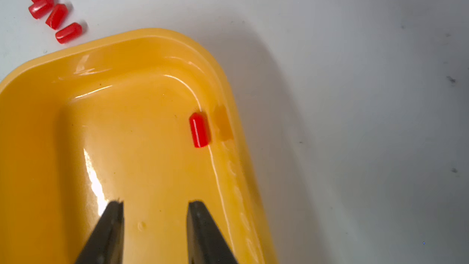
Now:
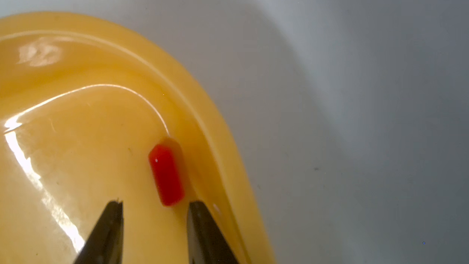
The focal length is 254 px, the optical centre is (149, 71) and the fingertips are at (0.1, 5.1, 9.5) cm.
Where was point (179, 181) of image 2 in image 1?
[205, 131]
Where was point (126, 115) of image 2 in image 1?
[175, 95]
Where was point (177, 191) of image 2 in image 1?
[204, 136]
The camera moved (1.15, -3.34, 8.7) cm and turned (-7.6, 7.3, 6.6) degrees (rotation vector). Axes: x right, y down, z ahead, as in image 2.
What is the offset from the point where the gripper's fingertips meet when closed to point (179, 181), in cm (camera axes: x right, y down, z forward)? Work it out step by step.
Match in image 1: (205, 131)
Lens distortion: small
Corrected for the turn = (205, 131) rotated by (7.6, -7.3, -6.6) degrees = (175, 91)
Disparity in y = 91 - 181 = -90 px
Pixels from centre = 91 - 71 = 20 px
Depth = (focal length * move down - pixels from centre * move ahead) / disparity = (254 * (-3.34) - 20 * 8.7) / (-90) = (-848.36 - 174) / (-90) = -1022.36 / (-90) = 11.4 cm
Right of the camera ≈ 1.3 cm
Down from the camera ≈ 4.5 cm
From the fingertips = (right, down, depth) - fingertips = (1.3, 4.5, 11.4) - (0.1, 5.1, 9.5) = (1.2, -0.6, 1.9) cm
Between the fingers? no
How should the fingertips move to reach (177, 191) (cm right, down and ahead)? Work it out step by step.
Match in image 1: (204, 136)
Lens distortion: small
Corrected for the turn = (204, 136) rotated by (7.6, -7.3, -6.6) degrees = (175, 96)
Disparity in y = 96 - 191 = -95 px
Pixels from centre = 96 - 71 = 25 px
Depth = (focal length * move down - pixels from centre * move ahead) / disparity = (254 * (-3.34) - 25 * 8.7) / (-95) = (-848.36 - 217.5) / (-95) = -1065.86 / (-95) = 11.2 cm
Right of the camera ≈ 1.2 cm
Down from the camera ≈ 4.9 cm
From the fingertips = (right, down, depth) - fingertips = (1.2, 4.9, 11.2) - (0.1, 5.1, 9.5) = (1.1, -0.2, 1.7) cm
Between the fingers? no
